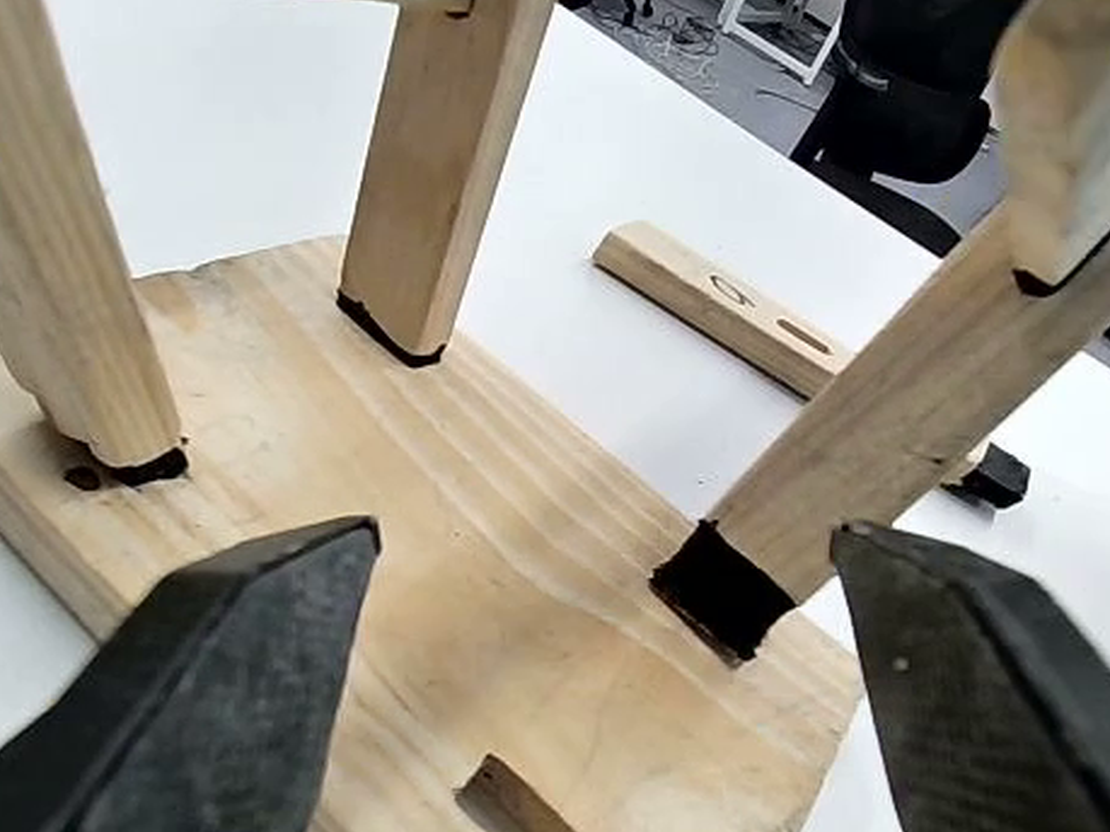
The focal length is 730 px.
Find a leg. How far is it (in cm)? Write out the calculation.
Pixel: (458, 73)
Endpoints: (391, 64), (521, 102)
Size in pixels = √((521 - 391)² + (102 - 64)²) = 135 px
True size ≈ 3.8 cm
Depth = focal length × true size / size in pixels = 730 × 3.8 / 135 = 20.5 cm
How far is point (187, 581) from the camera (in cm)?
6.9
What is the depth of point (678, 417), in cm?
32.4
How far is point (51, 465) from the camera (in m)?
0.164
